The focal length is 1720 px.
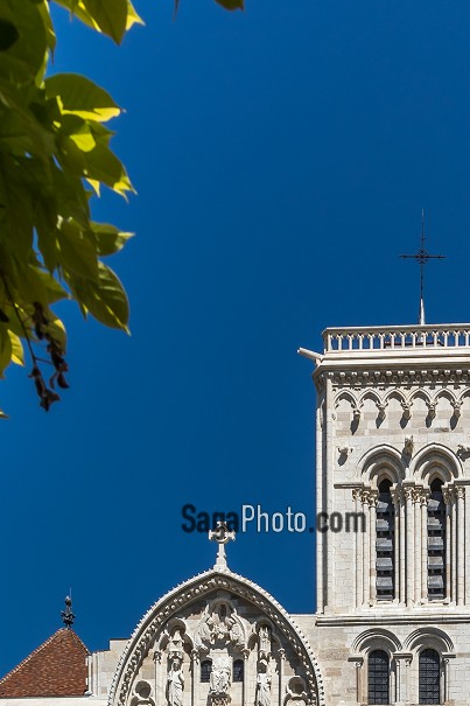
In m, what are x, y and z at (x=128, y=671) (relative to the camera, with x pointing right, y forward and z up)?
(-3.14, 50.16, -9.36)

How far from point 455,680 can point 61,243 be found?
45.6 m

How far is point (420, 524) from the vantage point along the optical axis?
50141 mm

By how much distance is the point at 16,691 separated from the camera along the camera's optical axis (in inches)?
2061

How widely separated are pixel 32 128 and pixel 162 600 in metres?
47.0

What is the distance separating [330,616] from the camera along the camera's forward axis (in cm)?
4956

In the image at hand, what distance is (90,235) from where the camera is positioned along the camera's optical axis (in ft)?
15.1

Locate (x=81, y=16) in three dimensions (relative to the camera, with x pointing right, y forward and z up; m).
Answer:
(-0.39, 4.49, 0.85)

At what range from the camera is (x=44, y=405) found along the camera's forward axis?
4.40 meters

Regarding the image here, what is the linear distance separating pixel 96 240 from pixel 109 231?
44 centimetres

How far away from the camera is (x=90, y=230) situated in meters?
4.69

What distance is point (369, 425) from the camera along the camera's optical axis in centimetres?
5124

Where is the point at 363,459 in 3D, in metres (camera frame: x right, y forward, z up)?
(3.80, 50.83, -3.14)

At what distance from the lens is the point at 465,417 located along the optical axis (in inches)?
1999

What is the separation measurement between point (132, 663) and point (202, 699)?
7.81ft

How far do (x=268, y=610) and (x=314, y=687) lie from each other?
8.65 ft

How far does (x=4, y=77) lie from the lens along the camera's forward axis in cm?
410

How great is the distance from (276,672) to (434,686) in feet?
15.1
